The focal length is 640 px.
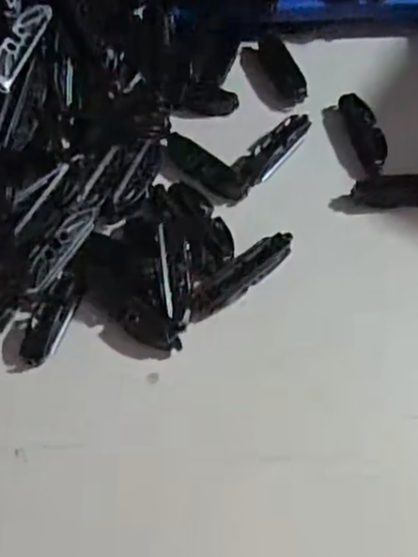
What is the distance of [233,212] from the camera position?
0.453 meters

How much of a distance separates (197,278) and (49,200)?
113 millimetres

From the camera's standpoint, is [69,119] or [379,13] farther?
[379,13]

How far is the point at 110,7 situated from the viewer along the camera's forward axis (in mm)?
489

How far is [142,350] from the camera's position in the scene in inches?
15.88

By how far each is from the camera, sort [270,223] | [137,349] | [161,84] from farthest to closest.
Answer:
1. [161,84]
2. [270,223]
3. [137,349]

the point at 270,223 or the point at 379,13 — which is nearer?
the point at 270,223

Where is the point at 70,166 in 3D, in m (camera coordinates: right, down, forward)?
(-0.097, -0.079, 0.453)

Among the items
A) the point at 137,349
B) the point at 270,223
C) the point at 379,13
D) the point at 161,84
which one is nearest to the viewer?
the point at 137,349

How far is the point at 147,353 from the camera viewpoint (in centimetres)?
40.4

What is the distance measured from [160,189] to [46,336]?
134 mm

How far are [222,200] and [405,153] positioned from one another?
151mm

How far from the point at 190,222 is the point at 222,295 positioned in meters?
0.061

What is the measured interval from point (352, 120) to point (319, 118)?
27 millimetres

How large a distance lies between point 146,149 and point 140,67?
7.2cm

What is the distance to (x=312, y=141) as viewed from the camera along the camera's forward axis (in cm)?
49.6

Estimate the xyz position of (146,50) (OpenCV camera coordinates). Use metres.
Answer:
(-0.049, -0.177, 0.499)

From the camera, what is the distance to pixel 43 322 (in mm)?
400

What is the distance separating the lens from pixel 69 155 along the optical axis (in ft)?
1.508

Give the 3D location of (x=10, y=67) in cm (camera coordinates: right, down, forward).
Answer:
(-13.8, -14.7, 45.4)

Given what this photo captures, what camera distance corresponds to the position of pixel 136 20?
1.630 ft

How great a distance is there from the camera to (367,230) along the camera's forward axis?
46.1 centimetres

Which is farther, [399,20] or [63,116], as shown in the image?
[399,20]
